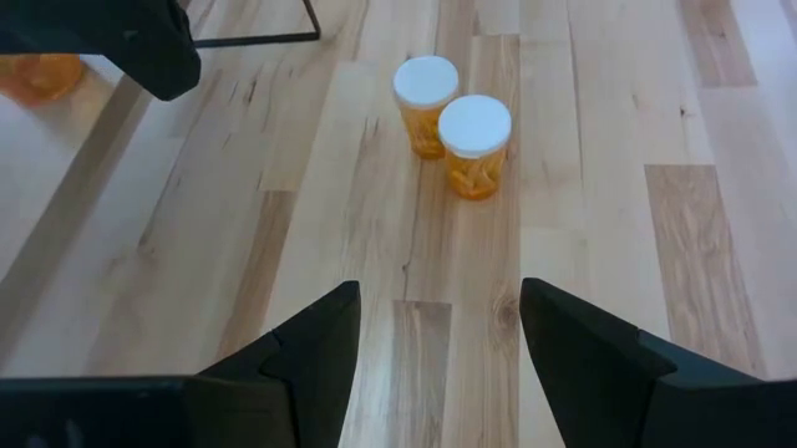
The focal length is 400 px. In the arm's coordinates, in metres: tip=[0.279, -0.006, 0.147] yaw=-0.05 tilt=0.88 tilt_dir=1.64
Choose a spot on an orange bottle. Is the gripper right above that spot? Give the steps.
Orange bottle: pixel (40, 76)
Going straight down, the gripper lands at: (456, 387)
Error right in the picture ≈ -0.187 m
Error up in the picture ≈ 0.123 m
Picture right, in the arm's axes = (cos(yaw), sin(yaw)) = (cos(-0.05), sin(-0.05)) = (0.999, -0.050)
Picture up, in the arm's axes = (-sin(yaw), cos(yaw)) = (0.050, 0.999)
Move = error right × picture right + error up × picture up = -0.187 × (0.999, -0.050) + 0.123 × (0.050, 0.999) = (-0.181, 0.132) m
Target = tip + move = (0.279, -0.006) + (-0.181, 0.132) = (0.098, 0.126) m
Length of the move = √((-0.181)² + 0.132²) = 0.224 m
Lined up (within 0.02 m)? 0.224 ≥ 0.02, so no
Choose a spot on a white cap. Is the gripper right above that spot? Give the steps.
White cap: pixel (475, 125)
Going straight down, the gripper lands at: (456, 387)
Error right in the picture ≈ 0.023 m
Error up in the picture ≈ 0.144 m
Picture right, in the arm's axes = (cos(yaw), sin(yaw)) = (cos(-0.05), sin(-0.05)) = (0.999, -0.050)
Picture up, in the arm's axes = (-sin(yaw), cos(yaw)) = (0.050, 0.999)
Move = error right × picture right + error up × picture up = 0.023 × (0.999, -0.050) + 0.144 × (0.050, 0.999) = (0.030, 0.143) m
Target = tip + move = (0.279, -0.006) + (0.030, 0.143) = (0.309, 0.137) m
Length of the move = √(0.030² + 0.143²) = 0.146 m
Lined up (within 0.02 m)? 0.146 ≥ 0.02, so no
